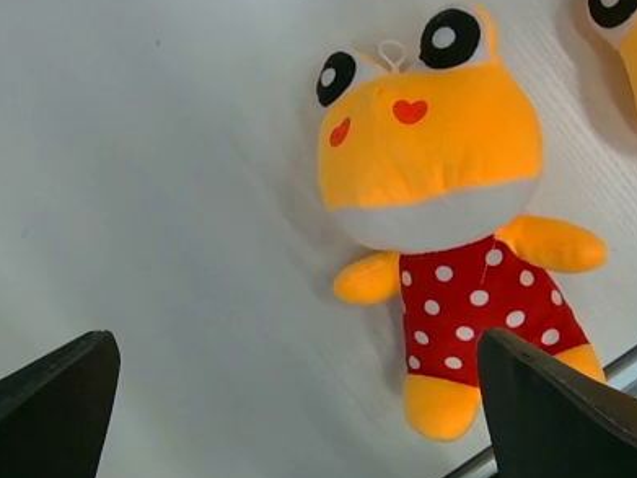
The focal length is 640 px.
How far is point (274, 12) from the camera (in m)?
0.36
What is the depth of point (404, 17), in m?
0.35
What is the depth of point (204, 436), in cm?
38.0
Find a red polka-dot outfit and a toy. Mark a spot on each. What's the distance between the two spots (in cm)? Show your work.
Red polka-dot outfit: pixel (468, 289), depth ≈ 29.9 cm
Toy: pixel (429, 149), depth ≈ 27.3 cm
Offset in the image plane ≈ 6.6 cm
Depth offset = 29.9 - 27.3 = 2.6 cm
Total distance = √(offset in the image plane² + depth offset²) = √(6.6² + 2.6²) = 7.1 cm
